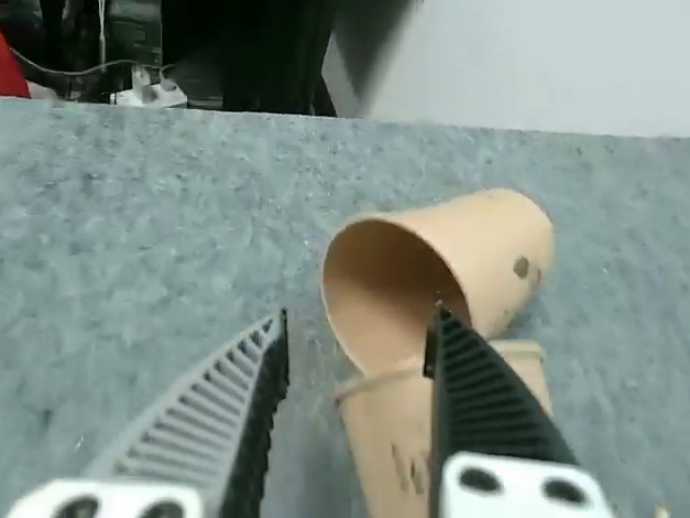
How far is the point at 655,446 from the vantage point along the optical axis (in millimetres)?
261

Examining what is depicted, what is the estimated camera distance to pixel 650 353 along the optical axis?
0.291 meters

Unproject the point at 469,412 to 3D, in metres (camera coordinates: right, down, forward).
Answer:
(0.023, 0.028, 0.093)

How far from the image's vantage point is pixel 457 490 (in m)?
0.072

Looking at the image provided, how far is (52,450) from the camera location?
0.186 meters

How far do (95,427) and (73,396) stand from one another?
0.015m

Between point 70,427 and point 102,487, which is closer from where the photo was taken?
point 102,487

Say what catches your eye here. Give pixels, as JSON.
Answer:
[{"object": "paper cup", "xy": [434, 269]}]

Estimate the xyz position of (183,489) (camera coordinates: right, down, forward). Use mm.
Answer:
(-24, 34, 74)

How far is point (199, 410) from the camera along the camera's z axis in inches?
3.69

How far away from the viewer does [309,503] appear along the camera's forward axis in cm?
20.1

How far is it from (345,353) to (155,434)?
140 millimetres

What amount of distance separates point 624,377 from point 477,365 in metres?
0.216

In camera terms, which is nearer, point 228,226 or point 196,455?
point 196,455

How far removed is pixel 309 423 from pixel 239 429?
0.419 feet

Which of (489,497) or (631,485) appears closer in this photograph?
(489,497)

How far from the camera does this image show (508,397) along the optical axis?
9.6 cm

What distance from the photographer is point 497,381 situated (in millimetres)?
100
